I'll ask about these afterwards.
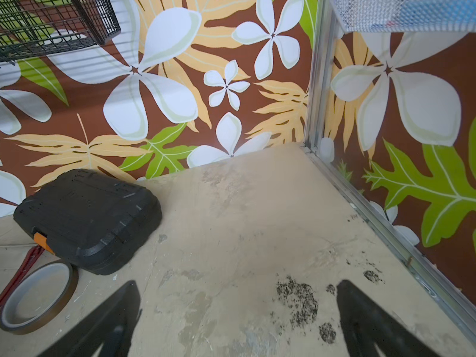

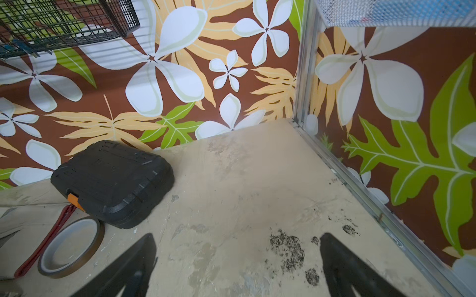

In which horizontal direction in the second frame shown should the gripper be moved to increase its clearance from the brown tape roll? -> right
